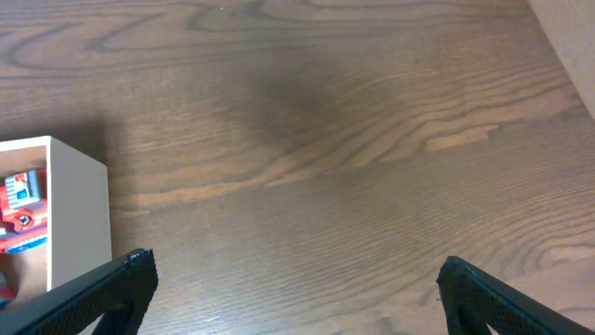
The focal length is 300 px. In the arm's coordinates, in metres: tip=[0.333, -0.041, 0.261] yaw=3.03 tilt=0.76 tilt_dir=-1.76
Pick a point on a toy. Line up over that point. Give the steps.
Toy: at (23, 198)
Where the gripper would land: (279, 271)
Error right in the picture ≈ -0.233 m
Error up in the picture ≈ 0.060 m
Picture right, in the arm's axes = (cos(yaw), sin(yaw)) = (cos(3.03), sin(3.03)) = (-0.994, 0.111)
Picture up, in the arm's axes = (-sin(yaw), cos(yaw)) = (-0.111, -0.994)
Move = error right * picture right + error up * picture up = -0.233 * (-0.994, 0.111) + 0.060 * (-0.111, -0.994) = (0.225, -0.086) m
New position = tip + move = (0.333, -0.041) + (0.225, -0.086) = (0.558, -0.127) m
Length of the move = sqrt(0.225^2 + (-0.086)^2) = 0.241 m
Lined up to begin with (within 0.02 m)? 0.241 >= 0.02, so no
